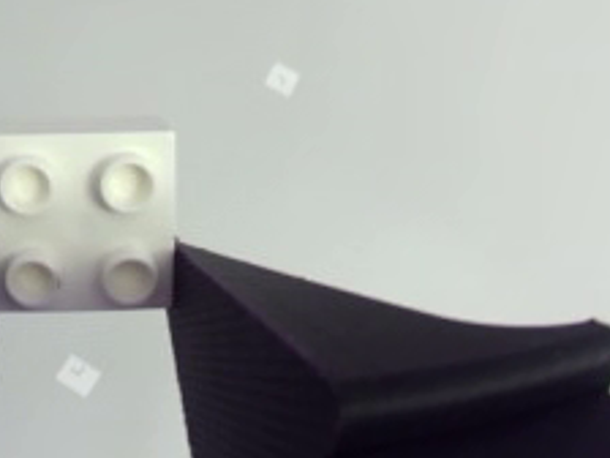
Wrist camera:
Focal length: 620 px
(1) What's the camera's distance to pixel x=573, y=91?
a. 40.0 cm
b. 73.9 cm
c. 252.1 cm
d. 136.5 cm
Solution: a
(2) What's the camera's distance to the white brick near x=88, y=194?
a. 9.2 cm
b. 4.9 cm
c. 17.0 cm
Solution: a
(3) What's the camera's distance to pixel x=388, y=137?
a. 4.9 cm
b. 18.4 cm
c. 35.6 cm
d. 9.5 cm
Solution: c
(4) What's the camera's distance to pixel x=216, y=72?
a. 33.7 cm
b. 72.1 cm
Solution: a
